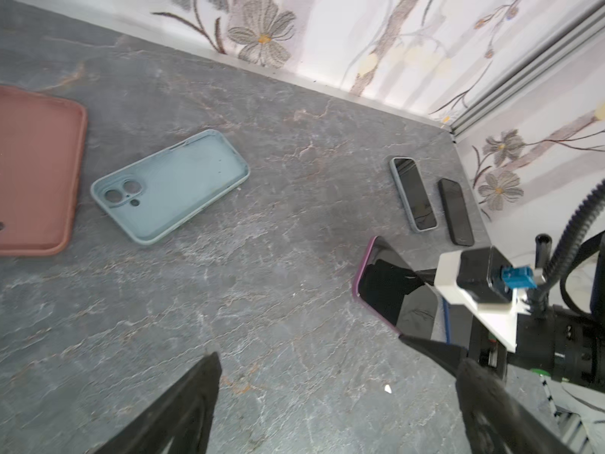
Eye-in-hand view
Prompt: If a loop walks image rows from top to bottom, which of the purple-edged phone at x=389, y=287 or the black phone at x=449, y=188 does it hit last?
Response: the purple-edged phone

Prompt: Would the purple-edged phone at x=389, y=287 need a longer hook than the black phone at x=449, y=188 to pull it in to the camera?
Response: no

